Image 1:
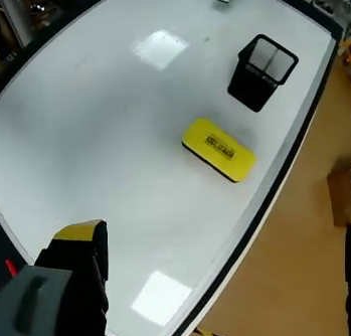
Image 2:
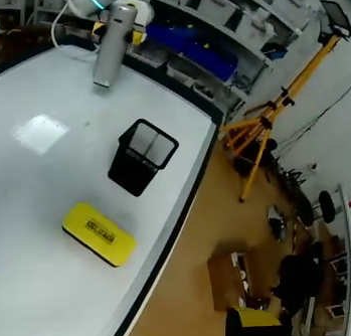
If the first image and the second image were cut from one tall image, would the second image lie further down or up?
Up.
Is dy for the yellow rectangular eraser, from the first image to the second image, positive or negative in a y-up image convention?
Negative.
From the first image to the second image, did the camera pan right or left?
Right.
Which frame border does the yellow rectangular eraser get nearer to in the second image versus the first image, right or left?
Left.
